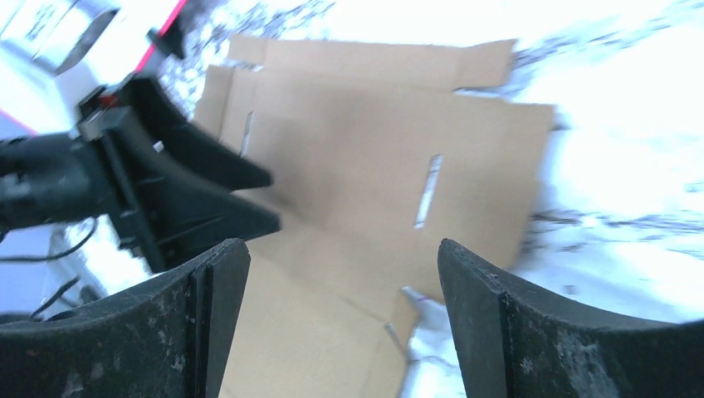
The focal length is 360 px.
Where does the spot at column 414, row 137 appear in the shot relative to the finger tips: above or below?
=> Above.
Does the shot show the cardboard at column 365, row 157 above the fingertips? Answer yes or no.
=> Yes.
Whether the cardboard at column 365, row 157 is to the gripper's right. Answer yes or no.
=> yes
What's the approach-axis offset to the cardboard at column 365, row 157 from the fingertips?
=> 4.5 in forward.
